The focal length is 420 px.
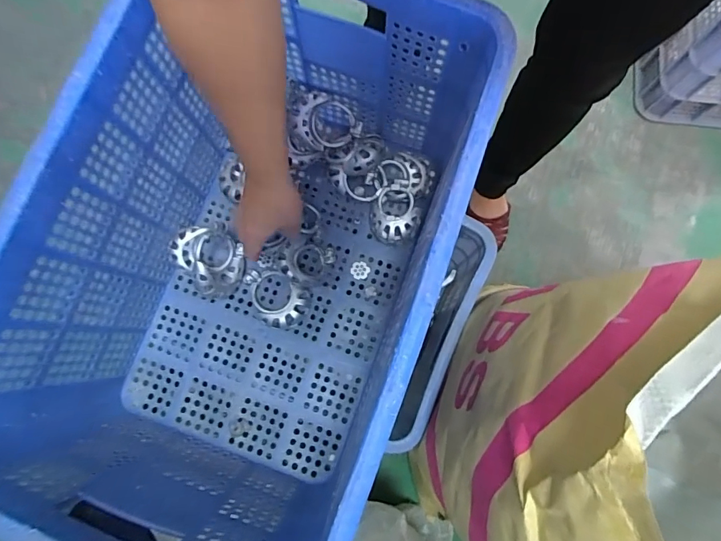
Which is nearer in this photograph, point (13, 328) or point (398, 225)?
point (13, 328)

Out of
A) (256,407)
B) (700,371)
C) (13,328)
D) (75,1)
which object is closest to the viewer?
(700,371)

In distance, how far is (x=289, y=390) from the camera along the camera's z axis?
583mm

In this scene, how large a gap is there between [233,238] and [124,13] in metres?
0.299

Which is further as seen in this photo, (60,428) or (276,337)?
(276,337)

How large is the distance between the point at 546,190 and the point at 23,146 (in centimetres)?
119.3

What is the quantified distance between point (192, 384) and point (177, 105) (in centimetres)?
36.8

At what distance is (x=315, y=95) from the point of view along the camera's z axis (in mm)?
560

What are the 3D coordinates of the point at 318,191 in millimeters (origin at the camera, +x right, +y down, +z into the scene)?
(-64, -119, 630)

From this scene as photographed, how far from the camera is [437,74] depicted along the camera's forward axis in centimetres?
45.5

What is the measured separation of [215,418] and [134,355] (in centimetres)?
14.4

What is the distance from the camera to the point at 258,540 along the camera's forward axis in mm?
384

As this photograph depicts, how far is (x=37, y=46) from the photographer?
1.016 metres

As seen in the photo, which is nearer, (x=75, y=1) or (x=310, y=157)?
(x=310, y=157)

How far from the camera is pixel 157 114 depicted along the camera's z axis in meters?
0.461

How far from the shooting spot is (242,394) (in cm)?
58.5

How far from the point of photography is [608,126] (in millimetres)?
968

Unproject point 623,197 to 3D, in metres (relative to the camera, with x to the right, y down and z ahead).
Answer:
(0.585, -0.163, 0.934)

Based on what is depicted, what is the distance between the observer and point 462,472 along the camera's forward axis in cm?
40.6

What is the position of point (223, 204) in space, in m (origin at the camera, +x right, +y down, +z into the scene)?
(-0.203, -0.098, 0.622)

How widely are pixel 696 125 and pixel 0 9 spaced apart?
1.634 meters

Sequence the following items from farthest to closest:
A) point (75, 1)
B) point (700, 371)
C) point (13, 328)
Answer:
point (75, 1), point (13, 328), point (700, 371)

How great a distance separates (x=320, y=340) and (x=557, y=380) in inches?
13.51
